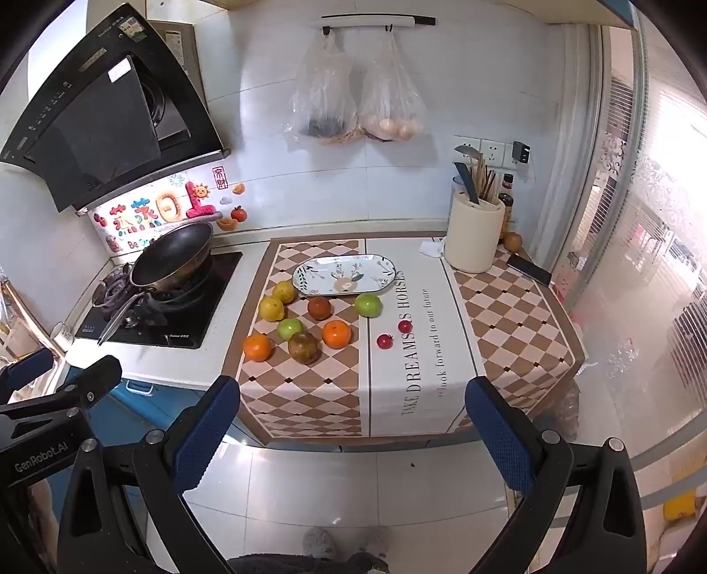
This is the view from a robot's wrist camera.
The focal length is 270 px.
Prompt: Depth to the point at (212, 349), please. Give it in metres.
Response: 0.609 m or so.

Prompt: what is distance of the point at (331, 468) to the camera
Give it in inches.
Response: That's 41.6 in.

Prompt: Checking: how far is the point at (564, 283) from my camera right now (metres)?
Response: Looks like 0.732 m.

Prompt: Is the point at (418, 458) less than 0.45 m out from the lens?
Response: no

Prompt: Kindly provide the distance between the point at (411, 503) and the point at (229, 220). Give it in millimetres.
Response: Estimated: 1357 mm.

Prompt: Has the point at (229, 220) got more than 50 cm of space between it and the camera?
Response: yes

